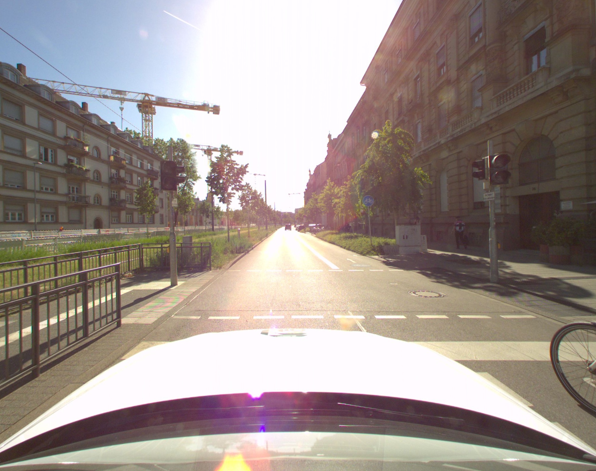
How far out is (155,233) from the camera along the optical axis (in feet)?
95.5

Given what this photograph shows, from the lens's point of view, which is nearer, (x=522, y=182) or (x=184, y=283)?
(x=184, y=283)

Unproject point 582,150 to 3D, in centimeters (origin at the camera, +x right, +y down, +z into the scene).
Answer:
(980, -293, 1020)

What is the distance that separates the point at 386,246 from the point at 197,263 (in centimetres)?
945

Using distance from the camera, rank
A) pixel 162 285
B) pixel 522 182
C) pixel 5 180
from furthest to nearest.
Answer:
pixel 5 180 > pixel 522 182 > pixel 162 285

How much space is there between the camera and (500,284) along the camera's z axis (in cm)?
707

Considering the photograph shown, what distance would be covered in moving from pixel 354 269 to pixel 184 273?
569 cm

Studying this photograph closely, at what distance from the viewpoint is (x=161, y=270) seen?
9.44 m

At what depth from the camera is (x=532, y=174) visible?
12.7m

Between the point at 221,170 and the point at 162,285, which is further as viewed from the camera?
the point at 221,170

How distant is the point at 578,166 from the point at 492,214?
4.65 metres

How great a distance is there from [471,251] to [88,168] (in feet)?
135

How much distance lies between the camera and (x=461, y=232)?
594 inches

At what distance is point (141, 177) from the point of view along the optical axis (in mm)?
46483

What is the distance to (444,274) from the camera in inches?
343

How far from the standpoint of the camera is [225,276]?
8.36 metres

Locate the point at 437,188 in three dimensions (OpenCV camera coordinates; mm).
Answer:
(9588, -3243, 19854)

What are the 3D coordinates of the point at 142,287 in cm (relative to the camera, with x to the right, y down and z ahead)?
(-395, 130, 682)

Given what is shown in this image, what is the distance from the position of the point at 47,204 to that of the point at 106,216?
31.8ft

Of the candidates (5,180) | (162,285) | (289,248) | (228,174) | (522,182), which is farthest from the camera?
(5,180)

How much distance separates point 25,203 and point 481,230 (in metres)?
37.4

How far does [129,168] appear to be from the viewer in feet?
141
